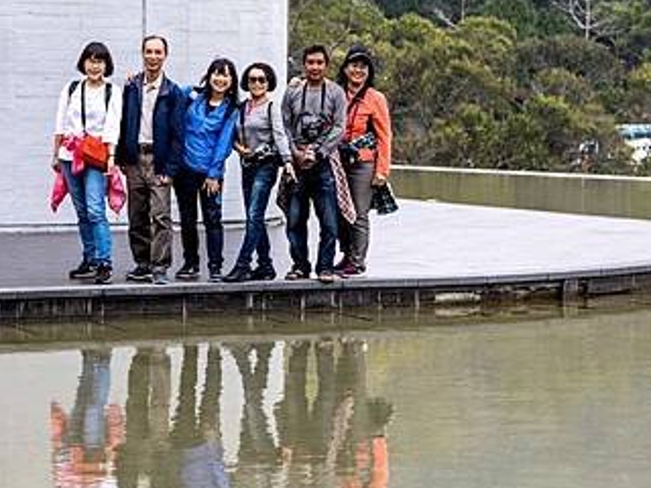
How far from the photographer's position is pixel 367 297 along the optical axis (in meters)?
13.9

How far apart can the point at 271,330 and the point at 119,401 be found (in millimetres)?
3019

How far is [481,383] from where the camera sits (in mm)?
10626

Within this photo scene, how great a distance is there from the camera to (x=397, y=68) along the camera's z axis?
48.8 metres

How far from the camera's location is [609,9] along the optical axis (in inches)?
2150

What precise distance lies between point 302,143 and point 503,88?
35.5 m

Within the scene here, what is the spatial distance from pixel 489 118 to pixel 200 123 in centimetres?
3428

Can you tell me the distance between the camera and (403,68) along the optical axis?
48.7 m

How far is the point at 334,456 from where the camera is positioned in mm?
8503

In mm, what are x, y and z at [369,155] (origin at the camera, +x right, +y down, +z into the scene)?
(271, -549, 13668)

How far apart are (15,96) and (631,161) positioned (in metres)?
28.8

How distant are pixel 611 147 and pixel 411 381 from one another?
36405 millimetres

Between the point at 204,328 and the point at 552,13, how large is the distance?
1771 inches

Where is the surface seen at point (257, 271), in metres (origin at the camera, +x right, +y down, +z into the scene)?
(-0.43, 0.17, 13.94)

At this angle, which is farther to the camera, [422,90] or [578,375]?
[422,90]

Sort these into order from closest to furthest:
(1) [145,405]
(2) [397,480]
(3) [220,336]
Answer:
(2) [397,480] → (1) [145,405] → (3) [220,336]

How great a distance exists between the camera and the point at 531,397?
33.4 ft

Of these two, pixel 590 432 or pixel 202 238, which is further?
pixel 202 238

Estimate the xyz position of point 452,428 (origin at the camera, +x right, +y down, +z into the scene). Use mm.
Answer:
(533, 773, 9241)

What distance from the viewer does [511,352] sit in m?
11.9

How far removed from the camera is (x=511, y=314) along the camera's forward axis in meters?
13.9

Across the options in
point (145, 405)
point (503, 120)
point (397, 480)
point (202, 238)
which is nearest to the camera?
point (397, 480)

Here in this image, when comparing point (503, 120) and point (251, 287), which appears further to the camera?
point (503, 120)
